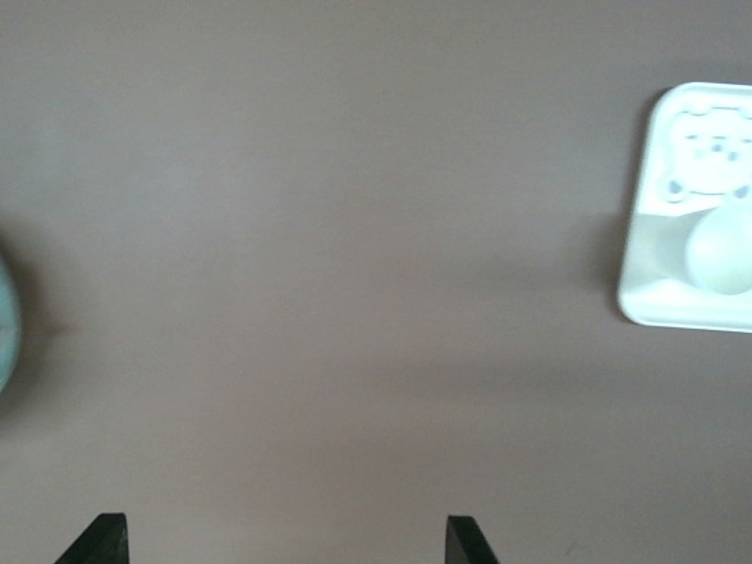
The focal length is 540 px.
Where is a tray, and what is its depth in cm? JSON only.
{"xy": [670, 209], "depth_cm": 50.8}
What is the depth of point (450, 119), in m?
0.499
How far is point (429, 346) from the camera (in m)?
0.545
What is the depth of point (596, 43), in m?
0.484
